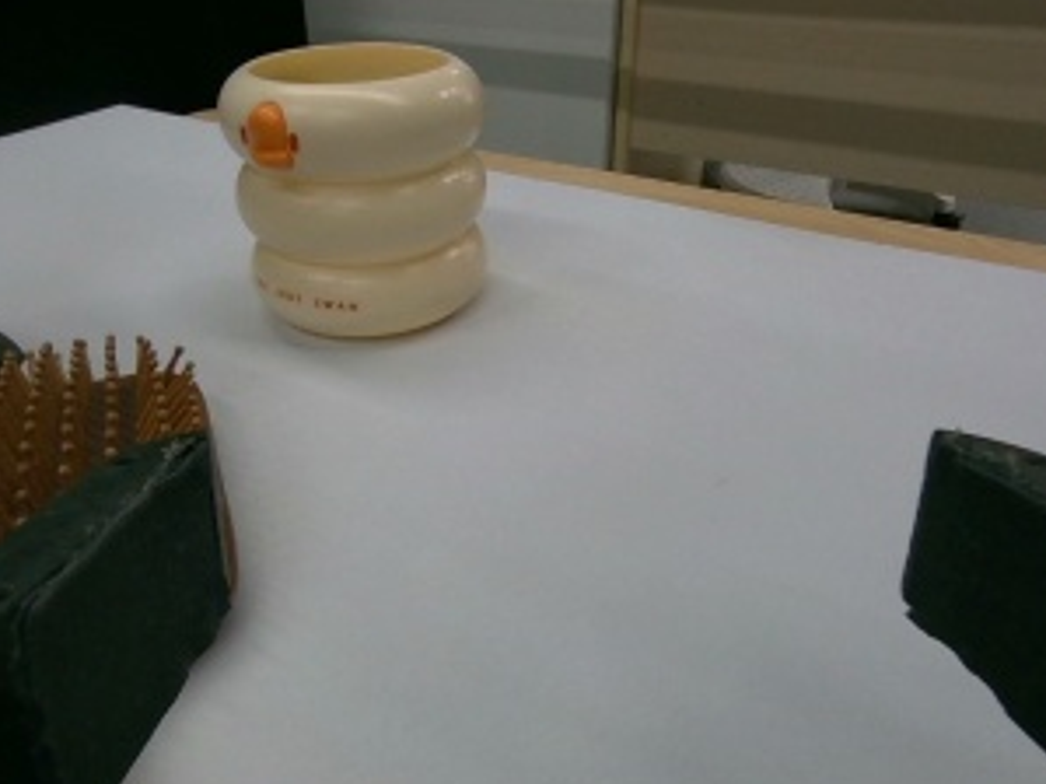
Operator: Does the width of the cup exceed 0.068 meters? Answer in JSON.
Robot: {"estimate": true}
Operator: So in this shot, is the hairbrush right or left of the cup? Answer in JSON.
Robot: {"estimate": "left"}
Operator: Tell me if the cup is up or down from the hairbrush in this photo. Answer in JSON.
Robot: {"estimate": "up"}
